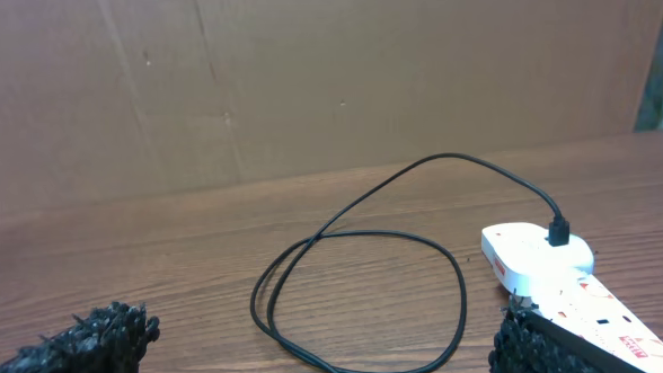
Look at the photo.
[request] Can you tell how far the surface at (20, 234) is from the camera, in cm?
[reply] 59.2 cm
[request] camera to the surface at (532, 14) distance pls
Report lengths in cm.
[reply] 53.4 cm
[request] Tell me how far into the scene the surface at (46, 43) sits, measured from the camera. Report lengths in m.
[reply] 0.553 m
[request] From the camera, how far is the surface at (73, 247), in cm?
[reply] 52.6 cm
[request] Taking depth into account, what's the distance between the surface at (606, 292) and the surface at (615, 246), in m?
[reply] 0.107 m
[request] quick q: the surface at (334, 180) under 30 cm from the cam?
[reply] no
